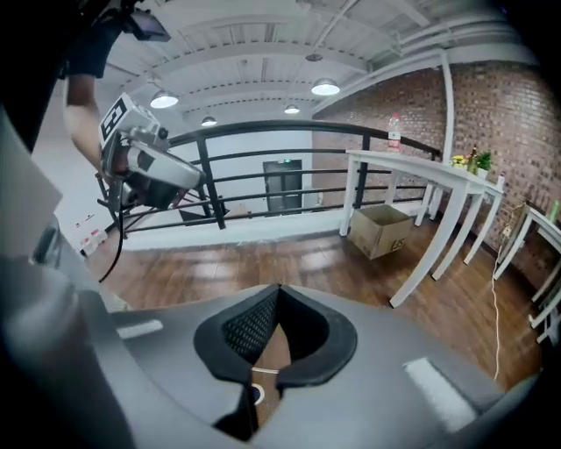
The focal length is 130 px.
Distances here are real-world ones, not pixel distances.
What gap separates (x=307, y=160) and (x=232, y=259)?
6.280 meters

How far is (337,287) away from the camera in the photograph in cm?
72.2

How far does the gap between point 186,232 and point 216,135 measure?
98.4cm

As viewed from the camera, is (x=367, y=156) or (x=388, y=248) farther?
(x=388, y=248)

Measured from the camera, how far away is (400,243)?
86.6 cm

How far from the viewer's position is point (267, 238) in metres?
1.225

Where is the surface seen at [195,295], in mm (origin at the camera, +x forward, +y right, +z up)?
(721, -558, -487)

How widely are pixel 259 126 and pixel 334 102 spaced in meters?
4.260

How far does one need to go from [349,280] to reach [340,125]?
1.129 meters

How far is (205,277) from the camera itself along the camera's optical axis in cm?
85.2

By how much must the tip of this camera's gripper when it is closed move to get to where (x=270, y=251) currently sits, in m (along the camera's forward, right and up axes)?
(0.962, -0.080, -0.195)

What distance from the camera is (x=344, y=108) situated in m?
2.860

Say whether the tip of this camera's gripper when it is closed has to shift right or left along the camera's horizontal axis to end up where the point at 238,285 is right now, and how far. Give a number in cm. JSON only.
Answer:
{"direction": "left", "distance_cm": 26.8}

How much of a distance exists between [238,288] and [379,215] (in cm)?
130.4

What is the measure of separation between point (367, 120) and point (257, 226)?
3362 mm

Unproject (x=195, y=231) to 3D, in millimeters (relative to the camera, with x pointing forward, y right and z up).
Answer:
(1223, -878, -104)

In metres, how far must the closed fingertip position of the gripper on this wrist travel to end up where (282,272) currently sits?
0.817

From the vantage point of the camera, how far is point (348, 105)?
268.3cm

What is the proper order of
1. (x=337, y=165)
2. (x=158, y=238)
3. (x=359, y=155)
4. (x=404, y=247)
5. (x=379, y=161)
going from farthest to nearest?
(x=337, y=165), (x=158, y=238), (x=404, y=247), (x=359, y=155), (x=379, y=161)

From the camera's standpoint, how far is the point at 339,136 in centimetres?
351.3

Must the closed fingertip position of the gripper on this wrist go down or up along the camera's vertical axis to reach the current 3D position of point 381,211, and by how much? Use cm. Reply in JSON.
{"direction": "up", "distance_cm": 13.6}

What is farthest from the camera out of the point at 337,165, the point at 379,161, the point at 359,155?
the point at 337,165

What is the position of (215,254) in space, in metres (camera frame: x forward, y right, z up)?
(1.069, -0.571, -0.294)

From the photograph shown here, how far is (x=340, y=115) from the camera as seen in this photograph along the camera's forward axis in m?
3.145

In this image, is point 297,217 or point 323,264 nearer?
point 323,264

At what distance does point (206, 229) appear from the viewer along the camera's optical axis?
1.229 meters

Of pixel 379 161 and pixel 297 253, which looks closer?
pixel 379 161
